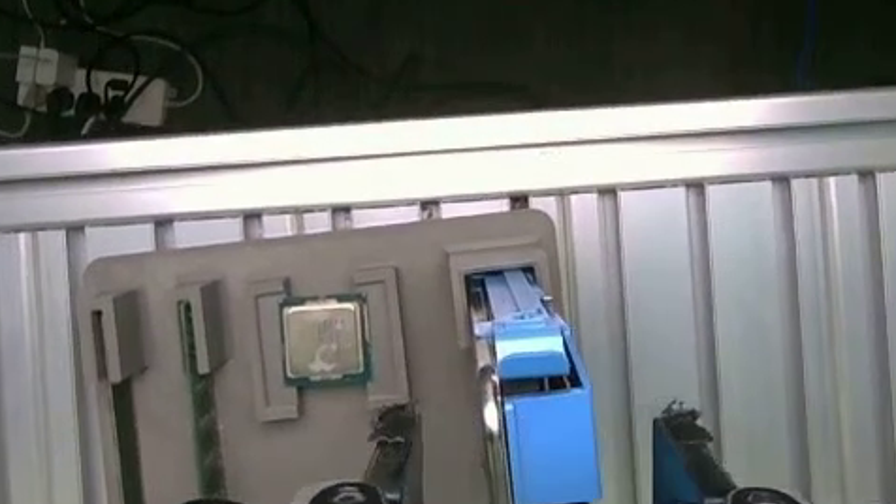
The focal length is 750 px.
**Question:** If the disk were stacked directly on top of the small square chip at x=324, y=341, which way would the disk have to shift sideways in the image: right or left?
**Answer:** left

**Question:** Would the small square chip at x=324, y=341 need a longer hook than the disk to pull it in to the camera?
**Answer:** yes

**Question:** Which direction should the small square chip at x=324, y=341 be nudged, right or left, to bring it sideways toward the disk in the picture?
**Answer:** right

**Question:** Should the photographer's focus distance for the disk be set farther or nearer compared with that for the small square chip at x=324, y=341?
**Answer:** nearer

